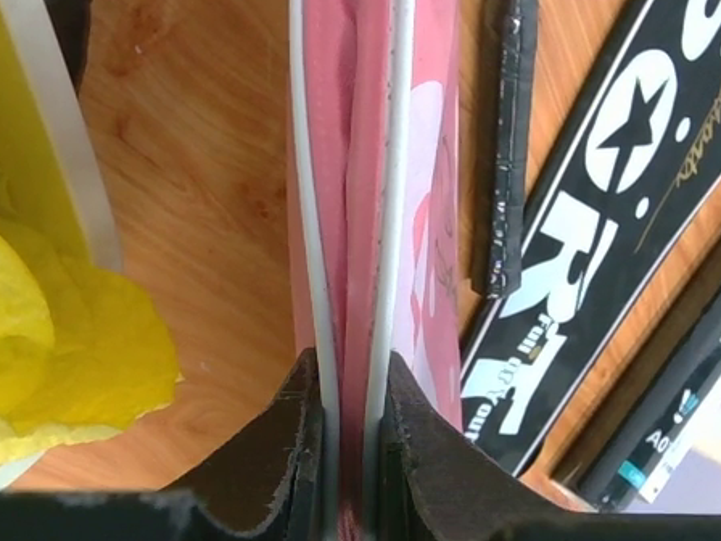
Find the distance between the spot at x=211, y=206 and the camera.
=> I'd estimate 280 mm.
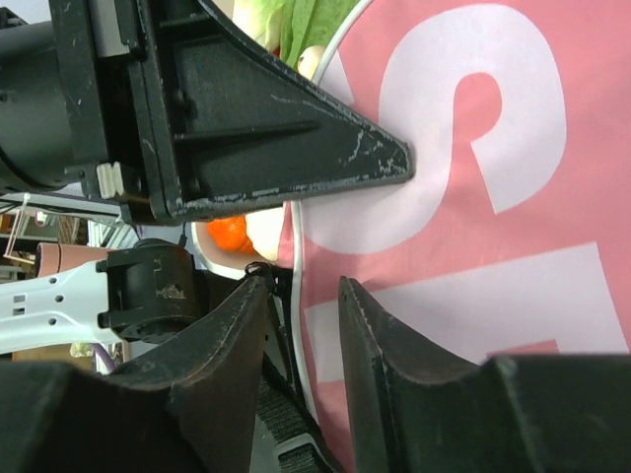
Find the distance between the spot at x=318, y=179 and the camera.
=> I'd estimate 151 mm.
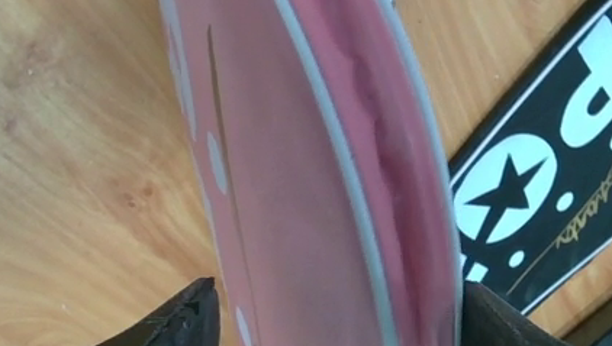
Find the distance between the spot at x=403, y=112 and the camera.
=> I'd estimate 123 mm.
